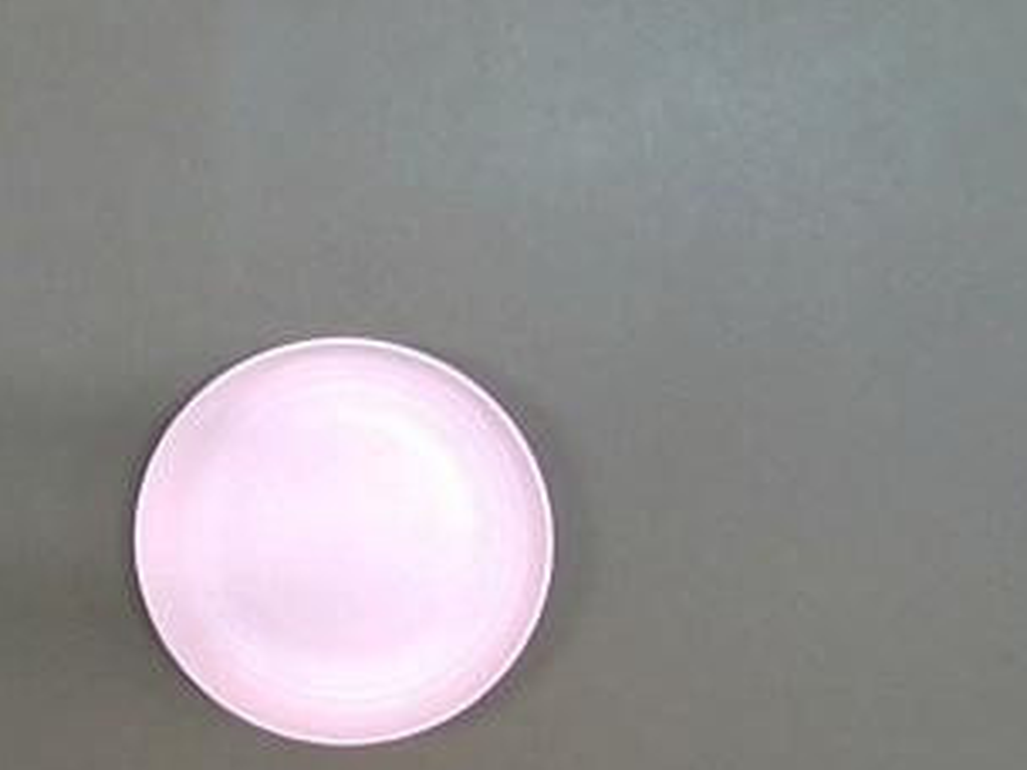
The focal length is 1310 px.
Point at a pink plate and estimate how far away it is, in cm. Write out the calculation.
Pixel: (342, 538)
Edges: (133, 542), (552, 542)
Apparent span = 552 - 133 = 419 px
Actual span ≈ 19.9 cm
Depth = focal length * actual span / apparent span = 1310 * 19.9 / 419 = 62.2 cm
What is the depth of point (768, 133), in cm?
61.0
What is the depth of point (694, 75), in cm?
60.6
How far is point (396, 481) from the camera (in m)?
0.630
